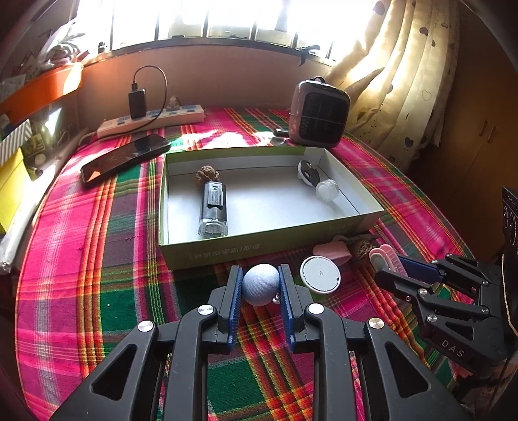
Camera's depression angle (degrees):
43 degrees
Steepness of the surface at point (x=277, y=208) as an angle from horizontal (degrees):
1 degree
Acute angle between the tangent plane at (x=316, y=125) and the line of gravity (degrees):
4 degrees
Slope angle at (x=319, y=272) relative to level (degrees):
1 degree
